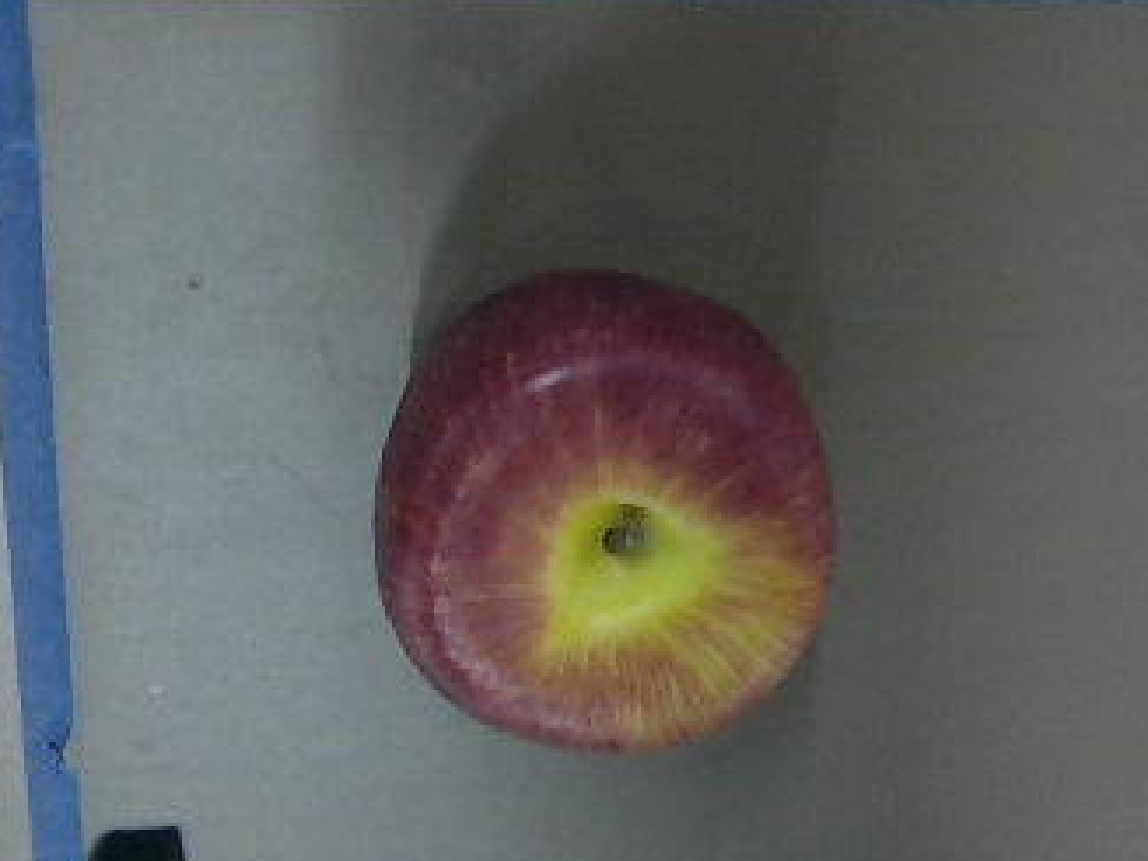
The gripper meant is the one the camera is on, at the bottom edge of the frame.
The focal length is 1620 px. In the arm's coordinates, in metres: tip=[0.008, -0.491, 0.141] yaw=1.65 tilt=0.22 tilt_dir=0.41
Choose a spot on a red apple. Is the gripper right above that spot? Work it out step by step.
Red apple: pixel (600, 523)
Going straight down, the gripper lands at: (581, 470)
Error right in the picture ≈ 0.003 m
Error up in the picture ≈ -0.009 m
Picture right, in the arm's axes = (cos(yaw), sin(yaw)) = (cos(1.65), sin(1.65)) = (-0.079, 0.997)
Picture up, in the arm's axes = (-sin(yaw), cos(yaw)) = (-0.997, -0.079)
Move = error right * picture right + error up * picture up = 0.003 * (-0.079, 0.997) + (-0.009) * (-0.997, -0.079) = (0.009, 0.004) m
Goal = tip + move = (0.008, -0.491) + (0.009, 0.004) = (0.017, -0.487) m
Length of the move = sqrt(0.009^2 + 0.004^2) = 0.010 m
Lined up (within 0.02 m)? 0.010 < 0.02, so yes
